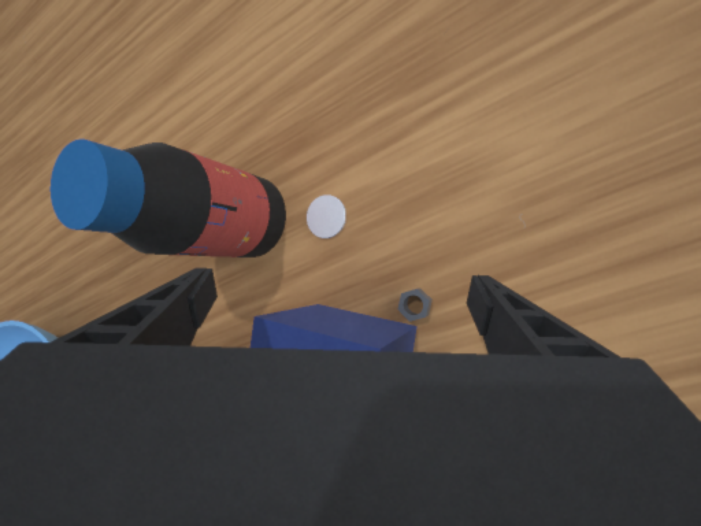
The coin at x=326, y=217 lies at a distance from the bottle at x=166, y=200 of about 7.5cm.
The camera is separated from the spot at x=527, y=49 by 15.4cm.
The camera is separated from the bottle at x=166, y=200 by 13.6cm.
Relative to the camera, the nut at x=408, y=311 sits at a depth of 16.9cm.
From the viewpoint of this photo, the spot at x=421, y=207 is 17.1cm away.
